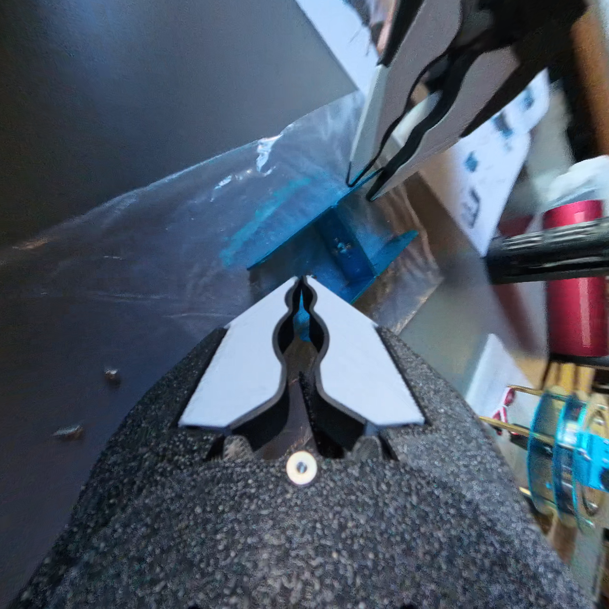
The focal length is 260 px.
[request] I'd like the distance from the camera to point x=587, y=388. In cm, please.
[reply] 45.1
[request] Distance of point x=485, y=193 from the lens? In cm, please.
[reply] 29.3
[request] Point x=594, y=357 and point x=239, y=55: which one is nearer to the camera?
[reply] point x=239, y=55
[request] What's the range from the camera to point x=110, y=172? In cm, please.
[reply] 12.1
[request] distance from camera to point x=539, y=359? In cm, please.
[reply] 35.7
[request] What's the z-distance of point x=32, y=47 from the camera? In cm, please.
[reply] 10.8
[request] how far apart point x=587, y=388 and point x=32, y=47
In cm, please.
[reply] 75.0
